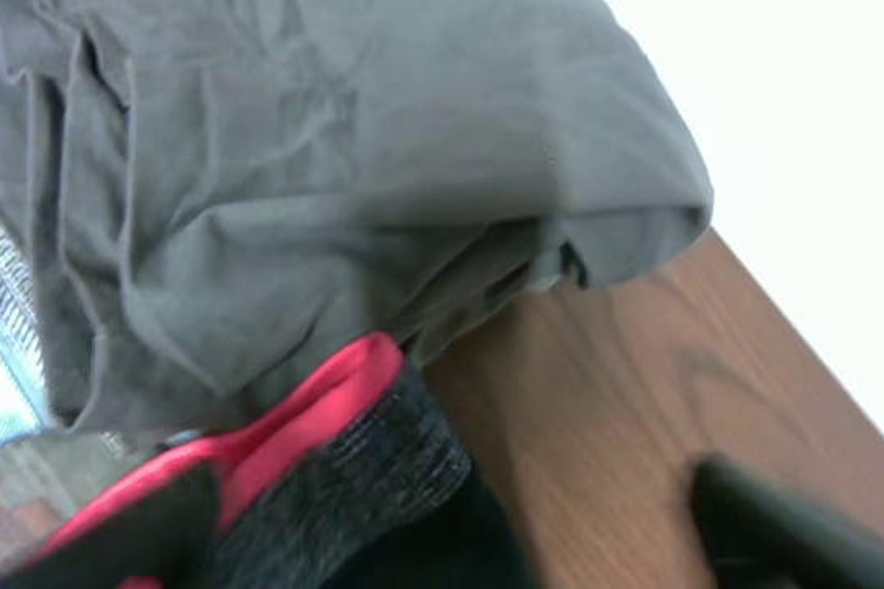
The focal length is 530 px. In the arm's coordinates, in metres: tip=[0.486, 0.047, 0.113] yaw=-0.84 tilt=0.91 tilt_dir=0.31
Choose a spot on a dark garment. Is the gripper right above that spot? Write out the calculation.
Dark garment: pixel (291, 173)
Where the gripper would land: (363, 484)
Gap right in the image ≈ -0.027 m
Gap up in the image ≈ 0.091 m
Image right, in the arm's axes = (cos(yaw), sin(yaw)) = (cos(-0.84), sin(-0.84)) = (0.667, -0.745)
Image up, in the arm's axes = (-sin(yaw), cos(yaw)) = (0.745, 0.667)
Move = gap right × image right + gap up × image up = -0.027 × (0.667, -0.745) + 0.091 × (0.745, 0.667) = (0.050, 0.081) m
Goal = tip + move = (0.486, 0.047) + (0.050, 0.081) = (0.536, 0.128) m
Distance to move = √(0.050² + 0.081²) = 0.095 m
Lined up (within 0.02 m)? 0.095 ≥ 0.02, so no
